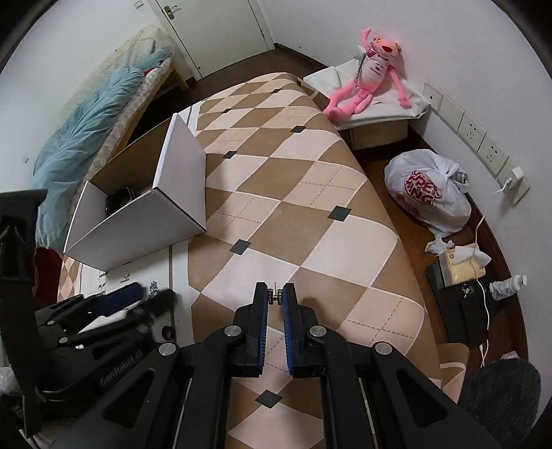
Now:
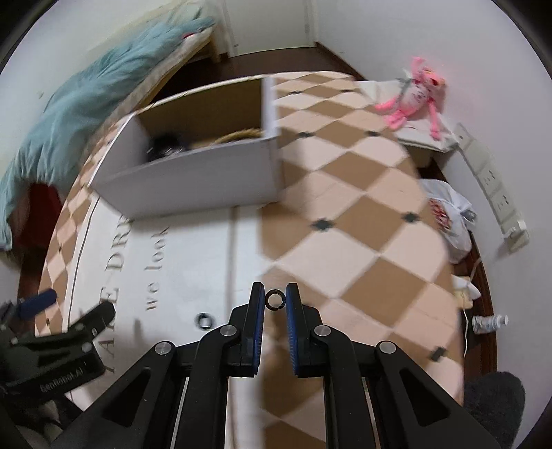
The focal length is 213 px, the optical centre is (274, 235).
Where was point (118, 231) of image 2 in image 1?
[100, 282]
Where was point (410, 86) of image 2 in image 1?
[366, 60]
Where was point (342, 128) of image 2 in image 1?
[266, 134]
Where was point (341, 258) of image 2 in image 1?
[258, 277]
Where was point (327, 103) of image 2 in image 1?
[255, 111]
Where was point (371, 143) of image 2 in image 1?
[295, 140]
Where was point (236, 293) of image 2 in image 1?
[175, 323]
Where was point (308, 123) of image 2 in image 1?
[234, 140]
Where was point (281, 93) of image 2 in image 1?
[213, 116]
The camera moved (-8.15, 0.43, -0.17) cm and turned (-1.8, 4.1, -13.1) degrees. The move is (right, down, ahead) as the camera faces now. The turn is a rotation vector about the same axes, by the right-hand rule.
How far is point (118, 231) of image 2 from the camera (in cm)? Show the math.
Same point in image 1: (100, 282)
Lens distortion: too large to triangulate
Depth ≈ 19.9 cm
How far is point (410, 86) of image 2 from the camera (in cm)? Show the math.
Same point in image 1: (366, 60)
Lens distortion: too large to triangulate
Depth ≈ 51.3 cm
